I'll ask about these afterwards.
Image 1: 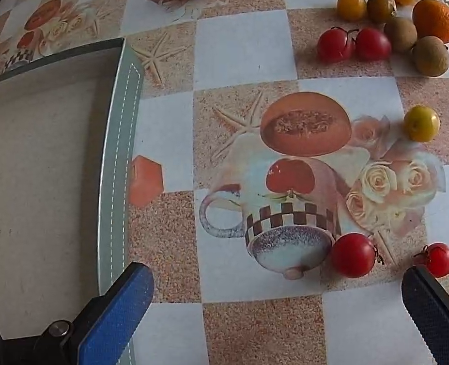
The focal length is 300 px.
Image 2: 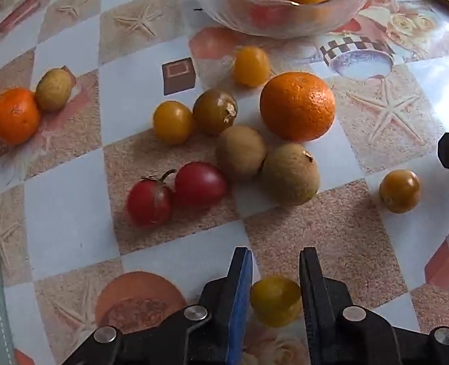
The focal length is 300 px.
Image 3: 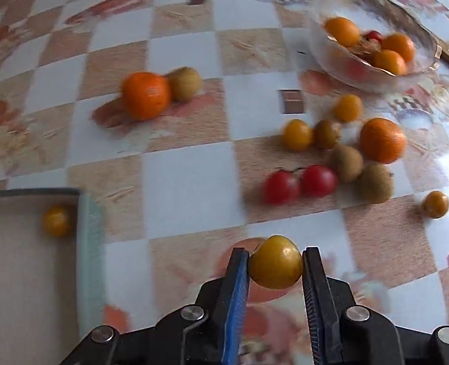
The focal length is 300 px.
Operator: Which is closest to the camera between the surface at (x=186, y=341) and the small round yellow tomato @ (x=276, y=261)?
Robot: surface at (x=186, y=341)
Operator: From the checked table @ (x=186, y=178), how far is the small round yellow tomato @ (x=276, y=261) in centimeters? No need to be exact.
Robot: 11
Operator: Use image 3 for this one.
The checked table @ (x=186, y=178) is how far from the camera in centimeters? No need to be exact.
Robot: 21
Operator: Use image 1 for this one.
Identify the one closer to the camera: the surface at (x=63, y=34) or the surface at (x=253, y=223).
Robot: surface at (x=253, y=223)
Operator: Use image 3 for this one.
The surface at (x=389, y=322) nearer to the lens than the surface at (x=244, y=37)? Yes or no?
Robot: yes
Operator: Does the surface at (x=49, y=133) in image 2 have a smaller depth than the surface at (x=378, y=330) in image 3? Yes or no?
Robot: no
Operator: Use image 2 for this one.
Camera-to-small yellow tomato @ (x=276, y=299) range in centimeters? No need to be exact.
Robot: 11
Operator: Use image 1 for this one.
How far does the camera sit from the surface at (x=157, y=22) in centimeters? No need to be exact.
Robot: 21
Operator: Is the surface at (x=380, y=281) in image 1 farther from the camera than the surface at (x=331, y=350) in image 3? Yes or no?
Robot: yes
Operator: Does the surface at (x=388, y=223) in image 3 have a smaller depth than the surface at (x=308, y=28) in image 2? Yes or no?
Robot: no
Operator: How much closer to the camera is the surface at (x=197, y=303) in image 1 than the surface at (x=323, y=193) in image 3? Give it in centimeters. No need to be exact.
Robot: 3
